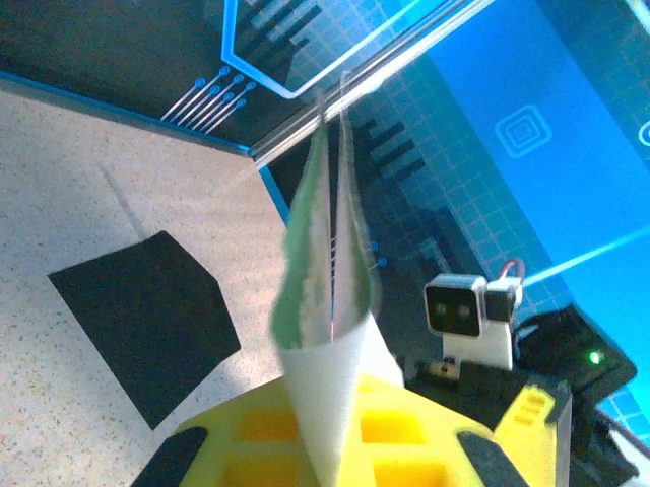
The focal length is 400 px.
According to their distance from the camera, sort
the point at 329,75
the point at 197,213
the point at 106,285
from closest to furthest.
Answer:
the point at 106,285, the point at 197,213, the point at 329,75

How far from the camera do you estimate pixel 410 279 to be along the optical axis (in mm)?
799

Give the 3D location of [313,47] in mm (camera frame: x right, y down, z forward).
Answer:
(-20, -335, 673)

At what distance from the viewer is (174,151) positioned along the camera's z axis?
0.623 metres

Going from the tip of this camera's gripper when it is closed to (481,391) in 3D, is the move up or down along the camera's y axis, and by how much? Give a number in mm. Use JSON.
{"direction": "down", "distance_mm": 71}

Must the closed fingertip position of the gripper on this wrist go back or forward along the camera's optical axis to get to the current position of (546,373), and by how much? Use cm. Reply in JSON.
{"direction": "forward", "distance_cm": 22.4}

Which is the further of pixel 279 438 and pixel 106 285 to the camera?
pixel 106 285

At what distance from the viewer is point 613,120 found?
2.128 feet

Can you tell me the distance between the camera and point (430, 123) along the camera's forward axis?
77.3 centimetres

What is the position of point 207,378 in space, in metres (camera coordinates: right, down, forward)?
(-0.136, 0.158, 0.456)

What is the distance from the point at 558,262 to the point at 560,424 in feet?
1.844

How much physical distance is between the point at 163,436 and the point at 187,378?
6.7 cm

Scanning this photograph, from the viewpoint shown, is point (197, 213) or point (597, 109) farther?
point (597, 109)

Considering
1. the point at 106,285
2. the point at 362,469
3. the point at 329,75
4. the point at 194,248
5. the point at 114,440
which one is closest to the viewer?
the point at 362,469

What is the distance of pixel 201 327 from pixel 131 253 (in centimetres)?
11.9

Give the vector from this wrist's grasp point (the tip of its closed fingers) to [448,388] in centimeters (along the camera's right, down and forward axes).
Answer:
(9.4, 7.8, 21.0)

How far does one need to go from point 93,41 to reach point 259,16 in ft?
0.716

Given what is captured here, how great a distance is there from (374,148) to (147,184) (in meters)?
0.461

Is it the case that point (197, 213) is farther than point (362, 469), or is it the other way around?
point (197, 213)

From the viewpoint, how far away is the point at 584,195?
672 millimetres

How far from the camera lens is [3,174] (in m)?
0.372

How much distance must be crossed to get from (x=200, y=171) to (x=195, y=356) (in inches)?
12.83

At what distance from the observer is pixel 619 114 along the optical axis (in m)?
0.646

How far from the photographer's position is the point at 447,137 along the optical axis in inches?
29.94

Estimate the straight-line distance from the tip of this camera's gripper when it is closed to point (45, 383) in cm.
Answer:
32.8

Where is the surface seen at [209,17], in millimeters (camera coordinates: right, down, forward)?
(-152, -297, 516)

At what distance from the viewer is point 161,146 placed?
1.979 feet
